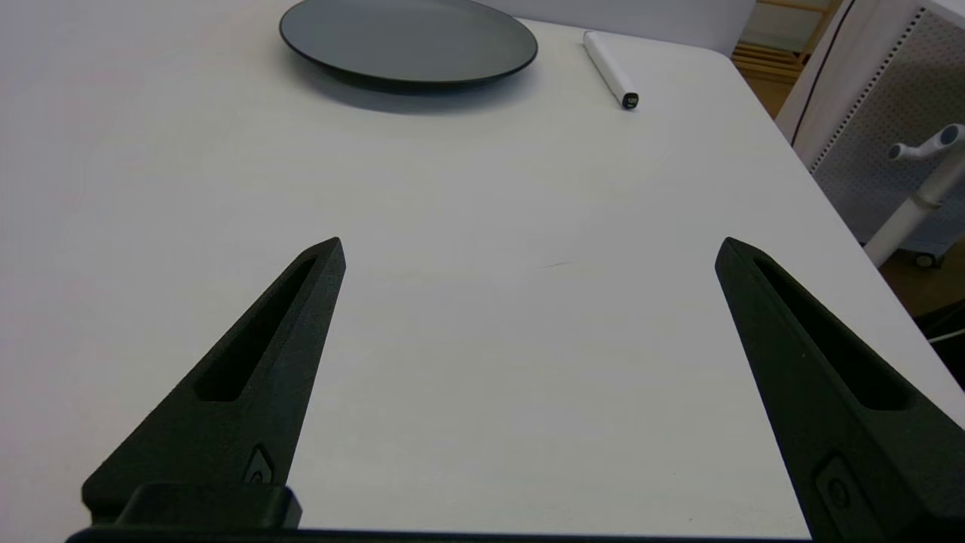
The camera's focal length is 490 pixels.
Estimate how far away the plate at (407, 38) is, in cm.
42.4
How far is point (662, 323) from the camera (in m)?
0.241
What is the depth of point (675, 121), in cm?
42.1
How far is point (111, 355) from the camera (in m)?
0.192
